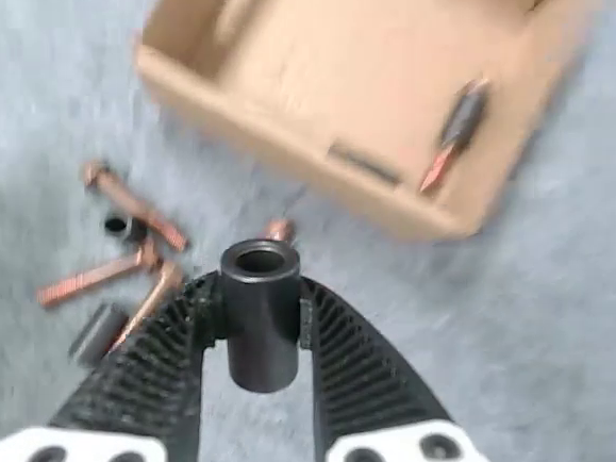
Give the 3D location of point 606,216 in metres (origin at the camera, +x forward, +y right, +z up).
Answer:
(0.317, 0.190, 0.009)

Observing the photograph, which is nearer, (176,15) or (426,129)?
(176,15)

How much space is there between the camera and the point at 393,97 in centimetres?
30.4

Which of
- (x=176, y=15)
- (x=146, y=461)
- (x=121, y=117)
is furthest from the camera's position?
(x=121, y=117)

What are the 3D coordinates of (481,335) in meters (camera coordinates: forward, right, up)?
(0.299, 0.105, -0.064)

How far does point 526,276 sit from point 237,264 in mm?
237

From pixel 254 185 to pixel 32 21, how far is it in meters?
0.169

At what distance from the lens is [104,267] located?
0.275m

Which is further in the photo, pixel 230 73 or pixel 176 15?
pixel 230 73

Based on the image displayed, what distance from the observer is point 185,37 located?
0.276 metres

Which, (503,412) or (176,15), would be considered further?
(503,412)

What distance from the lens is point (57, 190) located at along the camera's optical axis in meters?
0.281

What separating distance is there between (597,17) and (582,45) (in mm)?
23

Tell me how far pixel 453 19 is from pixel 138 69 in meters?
0.201

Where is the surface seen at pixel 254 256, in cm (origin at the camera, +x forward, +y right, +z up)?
(13.2, -1.5, -0.7)

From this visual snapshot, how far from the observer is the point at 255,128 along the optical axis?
23.0 centimetres

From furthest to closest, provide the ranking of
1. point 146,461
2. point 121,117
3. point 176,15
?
point 121,117 > point 176,15 > point 146,461

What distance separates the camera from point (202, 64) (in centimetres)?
29.5

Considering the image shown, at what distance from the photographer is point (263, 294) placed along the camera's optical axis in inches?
4.65

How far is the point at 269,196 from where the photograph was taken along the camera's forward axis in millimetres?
292

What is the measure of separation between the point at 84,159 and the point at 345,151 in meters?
0.157

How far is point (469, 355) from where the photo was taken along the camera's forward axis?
29.7cm

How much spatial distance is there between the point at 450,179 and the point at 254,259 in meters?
0.198
